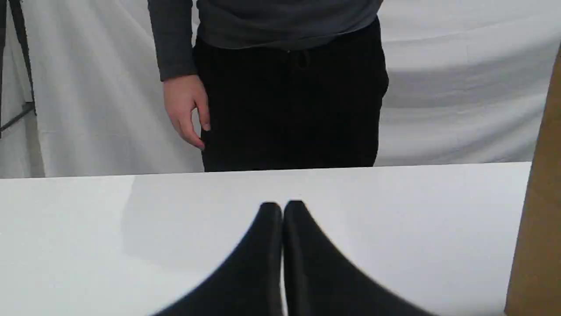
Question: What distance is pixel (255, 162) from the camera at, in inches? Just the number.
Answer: 31.1

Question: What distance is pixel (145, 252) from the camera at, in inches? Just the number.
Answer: 19.5

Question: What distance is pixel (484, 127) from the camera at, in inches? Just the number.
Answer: 50.8

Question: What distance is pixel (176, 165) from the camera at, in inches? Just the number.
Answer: 52.6

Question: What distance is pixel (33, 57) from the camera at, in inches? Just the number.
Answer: 50.7

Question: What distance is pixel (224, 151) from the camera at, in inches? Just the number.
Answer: 31.2

